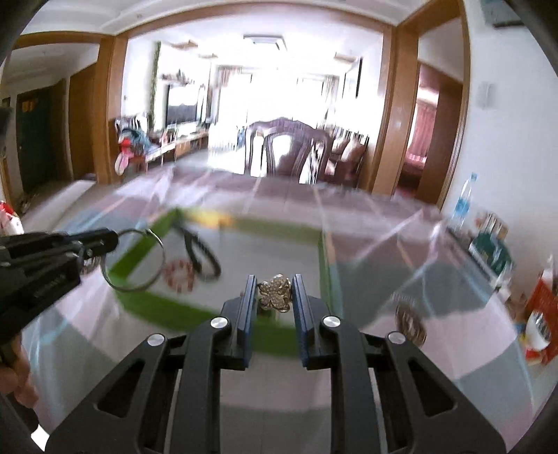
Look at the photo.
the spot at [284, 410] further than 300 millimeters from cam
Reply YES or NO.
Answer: NO.
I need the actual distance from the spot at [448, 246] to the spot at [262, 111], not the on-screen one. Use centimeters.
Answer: Roughly 556.9 centimeters.
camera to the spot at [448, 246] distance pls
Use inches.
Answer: Roughly 18.8 inches.
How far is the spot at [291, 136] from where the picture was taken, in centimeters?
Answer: Roughly 101.2 centimeters.
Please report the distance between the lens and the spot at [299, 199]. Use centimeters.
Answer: Roughly 65.6 centimeters.
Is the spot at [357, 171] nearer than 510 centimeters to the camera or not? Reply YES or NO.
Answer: YES.
